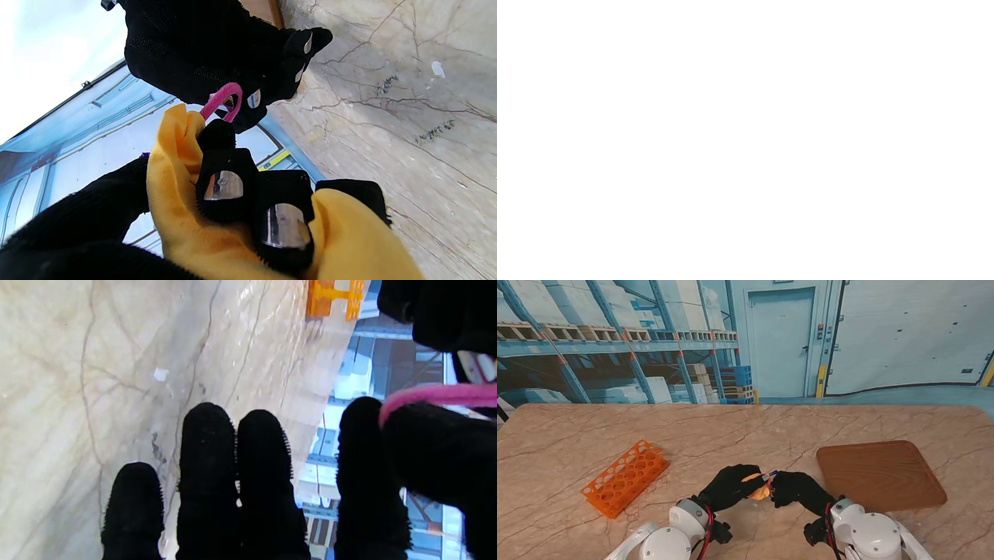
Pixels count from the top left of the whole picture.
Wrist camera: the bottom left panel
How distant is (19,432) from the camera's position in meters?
0.128

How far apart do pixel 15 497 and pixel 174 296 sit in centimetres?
12.3

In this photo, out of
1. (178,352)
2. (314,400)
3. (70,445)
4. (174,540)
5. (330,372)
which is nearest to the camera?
(70,445)

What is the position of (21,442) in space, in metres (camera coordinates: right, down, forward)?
(-0.082, 0.009, 0.129)

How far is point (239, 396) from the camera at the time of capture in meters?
0.292

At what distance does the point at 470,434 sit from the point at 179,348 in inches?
6.62

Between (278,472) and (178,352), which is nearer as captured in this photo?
(278,472)

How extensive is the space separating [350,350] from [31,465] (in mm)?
733

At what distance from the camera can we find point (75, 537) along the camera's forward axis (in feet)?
0.514

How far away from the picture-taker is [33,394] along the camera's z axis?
130mm

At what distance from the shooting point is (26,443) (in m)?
0.130

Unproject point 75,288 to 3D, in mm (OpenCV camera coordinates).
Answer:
(-66, -50, 139)

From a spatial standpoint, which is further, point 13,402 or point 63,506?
point 63,506

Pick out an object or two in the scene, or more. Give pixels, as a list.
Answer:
- band (492, 394)

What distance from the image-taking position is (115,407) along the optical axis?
0.167 m

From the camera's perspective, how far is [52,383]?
13.6 cm

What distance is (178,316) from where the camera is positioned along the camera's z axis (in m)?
0.198

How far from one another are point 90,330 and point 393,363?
0.675 m
